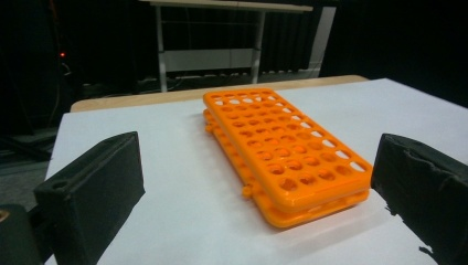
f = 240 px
Question: How far into the scene is the orange rack, counting from the camera in cm? A rough figure will do. Answer in a sentence.
Answer: From where the picture was taken, the orange rack is about 24 cm away.

Question: In the real world, how long is the orange rack in cm? A rough figure will do. Answer in a sentence.
Answer: The object referred to as the orange rack is roughly 23 cm long.

